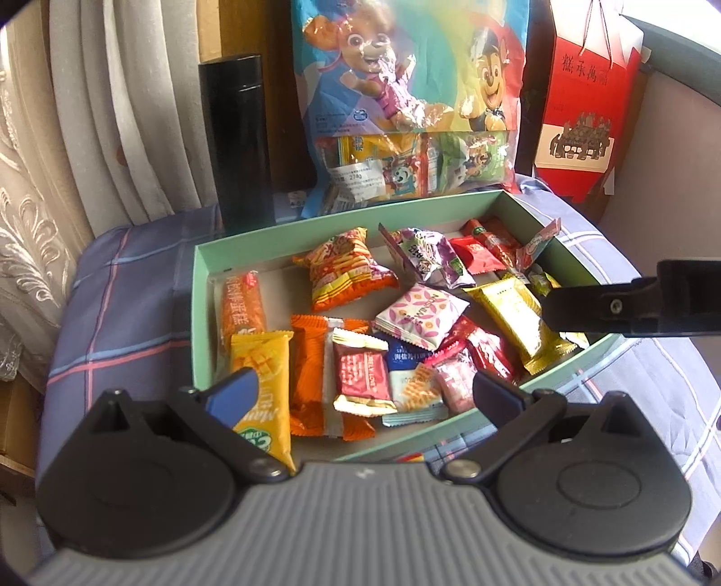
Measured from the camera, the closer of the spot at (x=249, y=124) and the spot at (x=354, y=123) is the spot at (x=249, y=124).
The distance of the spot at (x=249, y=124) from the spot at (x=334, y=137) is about 122 millimeters.
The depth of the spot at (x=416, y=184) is 440 millimeters.
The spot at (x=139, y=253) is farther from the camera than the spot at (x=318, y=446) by 164 millimeters.
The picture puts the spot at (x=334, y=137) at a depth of 383 millimeters.
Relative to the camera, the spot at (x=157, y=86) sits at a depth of 298 millimeters.
